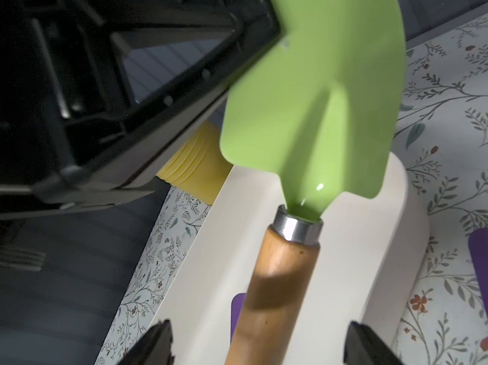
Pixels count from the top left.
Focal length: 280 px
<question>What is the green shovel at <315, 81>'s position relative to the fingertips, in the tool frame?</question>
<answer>Right 0.7 in, up 2.9 in and forward 1.5 in.</answer>
